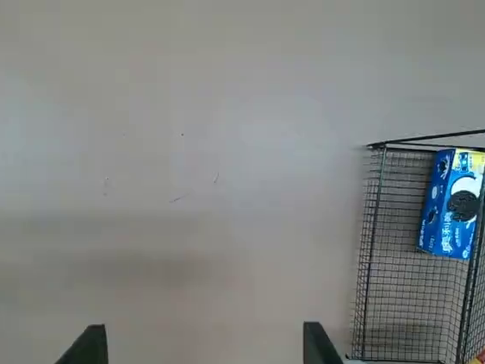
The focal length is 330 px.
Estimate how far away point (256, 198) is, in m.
0.595
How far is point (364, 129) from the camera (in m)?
0.581
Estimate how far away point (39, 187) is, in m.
0.591
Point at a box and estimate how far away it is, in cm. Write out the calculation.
Pixel: (452, 200)
Edge pixels: (442, 255), (461, 149)
Size in the image = √((461 - 442)² + (255 - 149)²) = 108 px
True size ≈ 17.2 cm
Distance from the camera = focal length · true size / size in the image = 330 · 17.2 / 108 = 52.6 cm
